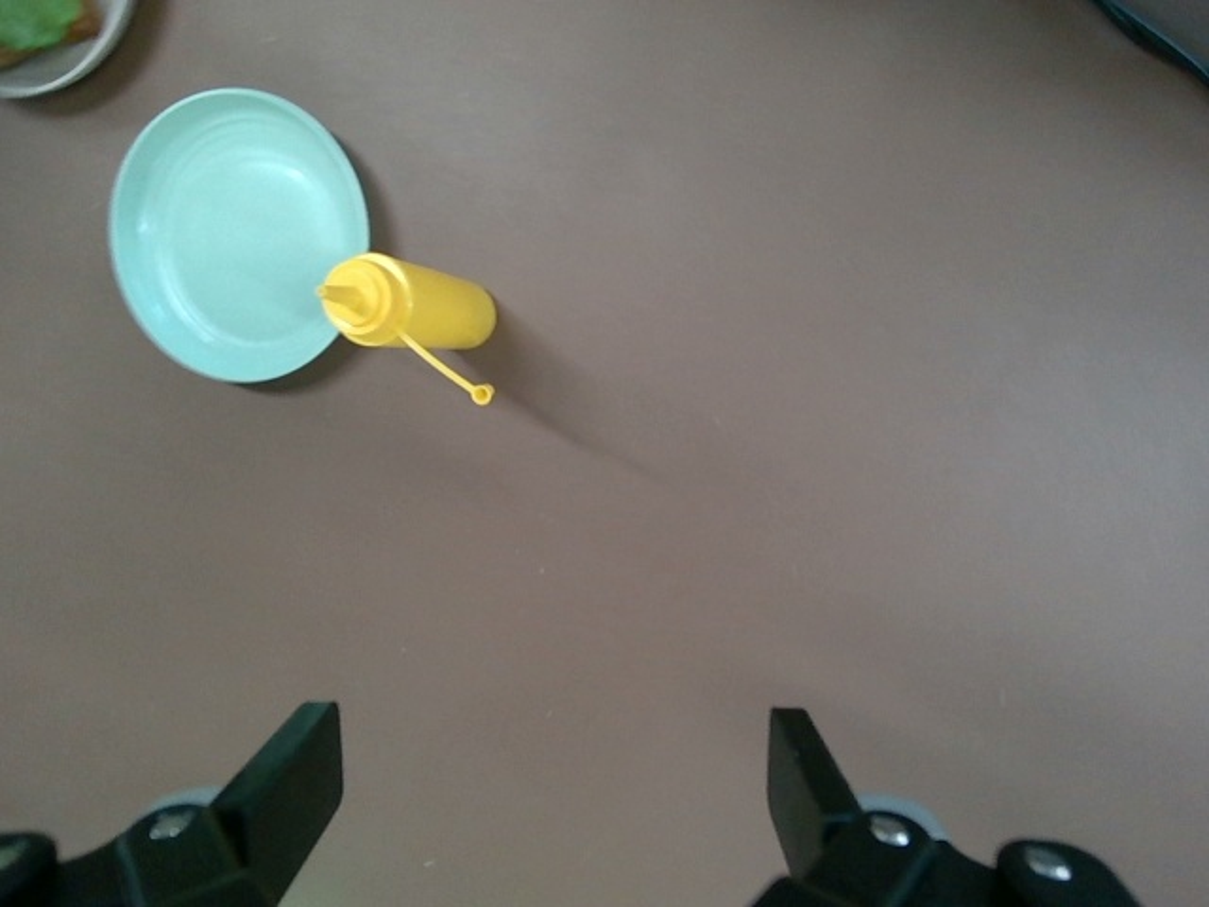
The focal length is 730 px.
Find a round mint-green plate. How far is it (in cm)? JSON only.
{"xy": [227, 237], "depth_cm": 52.8}
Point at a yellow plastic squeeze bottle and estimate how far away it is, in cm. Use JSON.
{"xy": [414, 308], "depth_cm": 40.4}
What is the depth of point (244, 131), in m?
0.512
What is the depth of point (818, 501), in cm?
49.1
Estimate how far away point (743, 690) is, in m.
0.518
